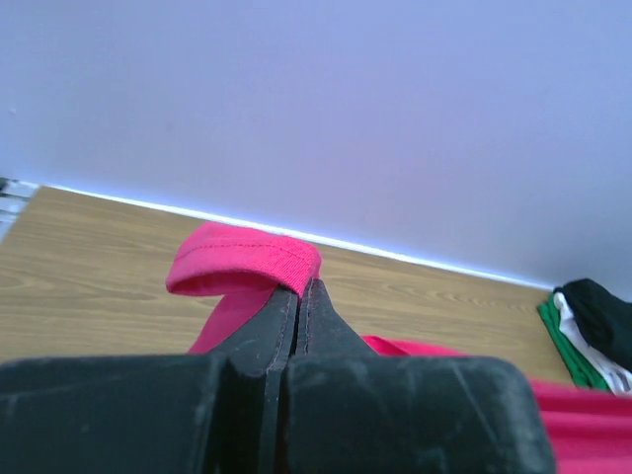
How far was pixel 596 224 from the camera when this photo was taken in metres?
0.670

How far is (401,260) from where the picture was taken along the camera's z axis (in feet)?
2.196

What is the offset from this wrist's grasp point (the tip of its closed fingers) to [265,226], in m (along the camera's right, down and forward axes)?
(-0.078, -0.041, 0.457)

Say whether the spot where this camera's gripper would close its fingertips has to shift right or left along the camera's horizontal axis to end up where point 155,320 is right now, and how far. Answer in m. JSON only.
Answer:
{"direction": "left", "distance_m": 0.181}

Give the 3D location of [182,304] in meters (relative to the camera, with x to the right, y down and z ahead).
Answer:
(-0.164, 0.075, 0.464)

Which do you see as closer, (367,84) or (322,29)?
(322,29)

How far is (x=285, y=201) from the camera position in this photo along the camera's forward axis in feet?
1.901

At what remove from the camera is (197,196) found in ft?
1.833

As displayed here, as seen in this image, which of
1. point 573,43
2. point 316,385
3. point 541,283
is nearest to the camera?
point 316,385

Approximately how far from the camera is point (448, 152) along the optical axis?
1.762ft

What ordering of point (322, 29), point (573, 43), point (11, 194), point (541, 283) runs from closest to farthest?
point (322, 29)
point (573, 43)
point (11, 194)
point (541, 283)

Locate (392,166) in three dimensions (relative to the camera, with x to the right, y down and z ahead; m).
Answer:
(0.104, -0.108, 0.547)

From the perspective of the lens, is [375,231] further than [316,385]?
Yes

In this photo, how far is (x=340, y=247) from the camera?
635 mm

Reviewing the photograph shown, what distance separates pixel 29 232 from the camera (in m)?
0.457

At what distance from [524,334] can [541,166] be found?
11.12 inches

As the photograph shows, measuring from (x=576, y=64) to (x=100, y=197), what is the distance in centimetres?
63.3

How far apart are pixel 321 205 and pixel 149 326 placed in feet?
0.960

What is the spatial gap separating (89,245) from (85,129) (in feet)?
0.467

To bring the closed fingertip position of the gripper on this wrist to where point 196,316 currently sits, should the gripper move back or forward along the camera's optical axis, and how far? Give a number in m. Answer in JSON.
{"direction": "forward", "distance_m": 0.311}

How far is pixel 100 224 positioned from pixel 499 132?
54.4 cm

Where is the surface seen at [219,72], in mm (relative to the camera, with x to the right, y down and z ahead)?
(-112, -192, 433)

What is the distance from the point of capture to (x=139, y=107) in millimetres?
456

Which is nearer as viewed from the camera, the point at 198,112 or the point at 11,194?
the point at 198,112

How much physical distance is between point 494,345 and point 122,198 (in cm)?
60.6

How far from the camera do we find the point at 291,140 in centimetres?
50.6

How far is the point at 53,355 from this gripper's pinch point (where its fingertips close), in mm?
355
